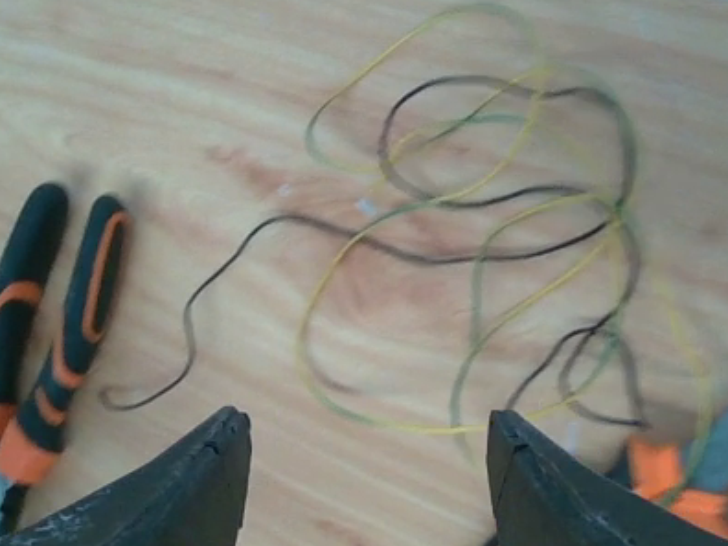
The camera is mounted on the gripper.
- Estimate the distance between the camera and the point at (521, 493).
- Around 117 mm
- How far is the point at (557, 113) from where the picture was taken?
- Around 301 mm
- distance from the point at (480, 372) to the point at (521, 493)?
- Around 163 mm
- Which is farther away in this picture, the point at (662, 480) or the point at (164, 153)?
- The point at (164, 153)
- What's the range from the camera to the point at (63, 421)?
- Around 319 mm
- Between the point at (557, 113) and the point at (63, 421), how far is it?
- Around 254 mm
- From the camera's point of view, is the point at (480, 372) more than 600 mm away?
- No
